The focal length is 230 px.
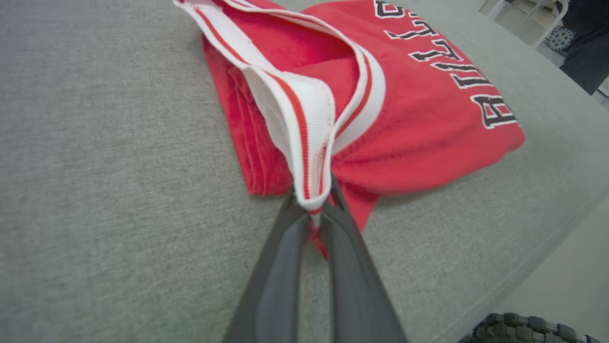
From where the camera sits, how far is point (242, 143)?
0.12 meters

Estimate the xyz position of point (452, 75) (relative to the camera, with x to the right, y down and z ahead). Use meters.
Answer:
(0.107, -0.064, 0.164)

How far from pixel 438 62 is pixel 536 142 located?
0.14 meters

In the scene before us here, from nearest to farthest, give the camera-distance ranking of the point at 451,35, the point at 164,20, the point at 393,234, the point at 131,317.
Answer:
the point at 131,317 < the point at 393,234 < the point at 164,20 < the point at 451,35

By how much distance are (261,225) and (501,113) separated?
18.5 centimetres

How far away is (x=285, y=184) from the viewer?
0.378ft

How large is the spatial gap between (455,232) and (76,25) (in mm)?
274

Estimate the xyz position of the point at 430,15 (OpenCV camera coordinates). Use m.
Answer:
(0.175, -0.207, 0.314)

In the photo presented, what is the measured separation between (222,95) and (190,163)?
46 millimetres

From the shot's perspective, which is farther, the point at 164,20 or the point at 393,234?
the point at 164,20

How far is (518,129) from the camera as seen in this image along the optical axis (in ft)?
0.55

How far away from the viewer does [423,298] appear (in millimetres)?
119

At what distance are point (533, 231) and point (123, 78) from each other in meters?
0.29

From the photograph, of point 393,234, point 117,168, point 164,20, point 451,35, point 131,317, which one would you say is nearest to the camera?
point 131,317

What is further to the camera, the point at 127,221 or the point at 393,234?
the point at 393,234

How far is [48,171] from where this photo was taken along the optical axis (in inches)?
3.73

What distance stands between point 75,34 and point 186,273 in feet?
0.54

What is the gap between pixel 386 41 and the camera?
17.9cm

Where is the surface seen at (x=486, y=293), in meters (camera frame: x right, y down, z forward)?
(0.108, 0.076, 0.132)

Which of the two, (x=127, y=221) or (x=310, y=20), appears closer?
(x=127, y=221)

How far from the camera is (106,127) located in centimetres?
11.0

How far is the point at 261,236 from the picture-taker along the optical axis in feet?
0.35

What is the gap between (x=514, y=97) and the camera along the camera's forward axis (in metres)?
0.25
